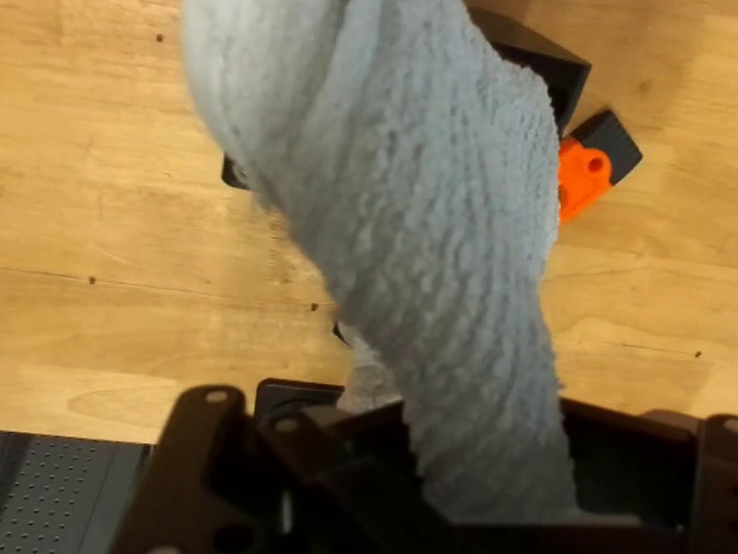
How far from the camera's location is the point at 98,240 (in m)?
0.417

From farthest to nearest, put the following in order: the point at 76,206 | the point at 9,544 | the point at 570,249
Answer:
the point at 9,544, the point at 570,249, the point at 76,206

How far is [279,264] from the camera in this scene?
434 mm

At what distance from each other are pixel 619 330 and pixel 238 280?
28.5cm

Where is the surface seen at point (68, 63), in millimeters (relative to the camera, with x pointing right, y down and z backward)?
(-173, -123, -361)

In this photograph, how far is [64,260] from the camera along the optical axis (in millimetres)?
422

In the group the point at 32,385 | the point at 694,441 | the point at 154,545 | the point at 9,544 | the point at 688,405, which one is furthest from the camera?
the point at 9,544

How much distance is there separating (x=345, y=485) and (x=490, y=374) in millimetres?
36

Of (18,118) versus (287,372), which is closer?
(18,118)

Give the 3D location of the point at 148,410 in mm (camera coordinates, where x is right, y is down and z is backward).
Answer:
(-174, 105, -491)

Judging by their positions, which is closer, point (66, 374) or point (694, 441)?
point (694, 441)

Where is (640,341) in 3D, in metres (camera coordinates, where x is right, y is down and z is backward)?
(0.207, 0.049, -0.486)

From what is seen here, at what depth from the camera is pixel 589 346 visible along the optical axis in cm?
48.5

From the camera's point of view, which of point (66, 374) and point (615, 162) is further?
point (66, 374)

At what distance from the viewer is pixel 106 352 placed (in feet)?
1.514

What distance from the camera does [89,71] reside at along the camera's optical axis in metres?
0.363

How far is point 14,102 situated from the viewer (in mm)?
369

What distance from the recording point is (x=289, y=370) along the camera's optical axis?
1.574ft

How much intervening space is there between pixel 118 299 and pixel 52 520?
85.2 cm

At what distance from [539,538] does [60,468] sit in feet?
4.128

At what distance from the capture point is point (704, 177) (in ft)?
1.382

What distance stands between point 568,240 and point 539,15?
0.488ft

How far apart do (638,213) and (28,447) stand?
3.770 feet
